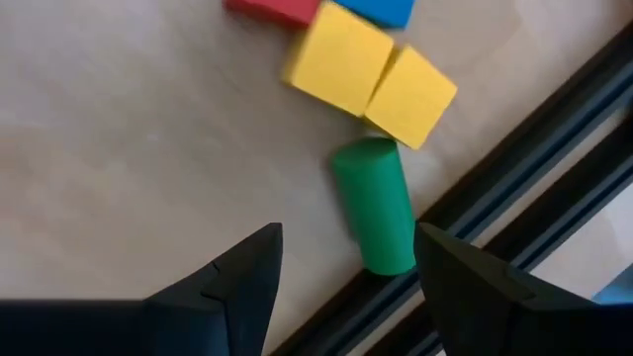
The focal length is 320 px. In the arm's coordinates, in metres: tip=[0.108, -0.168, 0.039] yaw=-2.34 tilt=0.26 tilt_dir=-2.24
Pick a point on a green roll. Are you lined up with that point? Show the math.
Green roll: pixel (375, 204)
Spot straight below the gripper: (312, 185)
Gap right in the picture ≈ 0.020 m
Gap up in the picture ≈ -0.001 m
Picture right, in the arm's axes = (cos(yaw), sin(yaw)) = (cos(-2.34), sin(-2.34)) = (-0.696, -0.718)
Picture up, in the arm's axes = (-sin(yaw), cos(yaw)) = (0.718, -0.696)
Move = gap right × picture right + gap up × picture up = 0.020 × (-0.696, -0.718) + (-0.001) × (0.718, -0.696) = (-0.015, -0.014) m
Target = tip + move = (0.108, -0.168) + (-0.015, -0.014) = (0.093, -0.182) m
Distance to move = √((-0.015)² + (-0.014)²) = 0.021 m
Lined up (within 0.02 m)? 0.021 ≥ 0.02, so no
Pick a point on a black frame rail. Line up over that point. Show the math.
Black frame rail: pixel (520, 233)
Spot straight below the gripper: (312, 185)
Gap right in the picture ≈ 0.126 m
Gap up in the picture ≈ -0.040 m
Picture right, in the arm's axes = (cos(yaw), sin(yaw)) = (cos(-2.34), sin(-2.34)) = (-0.696, -0.718)
Picture up, in the arm's axes = (-sin(yaw), cos(yaw)) = (0.718, -0.696)
Move = gap right × picture right + gap up × picture up = 0.126 × (-0.696, -0.718) + (-0.040) × (0.718, -0.696) = (-0.116, -0.063) m
Target = tip + move = (0.108, -0.168) + (-0.116, -0.063) = (-0.008, -0.231) m
Distance to move = √((-0.116)² + (-0.063)²) = 0.132 m
Lined up to begin with (within 0.02 m)? 0.132 ≥ 0.02, so no
